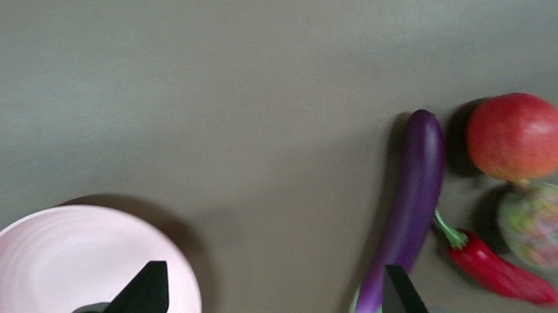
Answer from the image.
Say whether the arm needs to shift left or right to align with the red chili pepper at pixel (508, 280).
Right.
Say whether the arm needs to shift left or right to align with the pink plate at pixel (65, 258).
Left.
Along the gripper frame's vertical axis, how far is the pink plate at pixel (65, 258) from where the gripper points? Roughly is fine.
5cm down.
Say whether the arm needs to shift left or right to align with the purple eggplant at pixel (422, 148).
Right.
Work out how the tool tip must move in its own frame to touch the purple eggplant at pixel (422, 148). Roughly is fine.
11cm right, 5cm up, 15cm forward.
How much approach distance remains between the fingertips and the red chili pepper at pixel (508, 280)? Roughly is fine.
17cm.
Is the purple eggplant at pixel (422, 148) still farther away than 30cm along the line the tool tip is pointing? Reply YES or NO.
NO.
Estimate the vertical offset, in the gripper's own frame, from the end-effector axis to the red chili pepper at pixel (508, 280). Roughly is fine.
8cm down.
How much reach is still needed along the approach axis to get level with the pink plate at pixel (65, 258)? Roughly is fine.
16cm.
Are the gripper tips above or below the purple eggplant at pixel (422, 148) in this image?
Below.
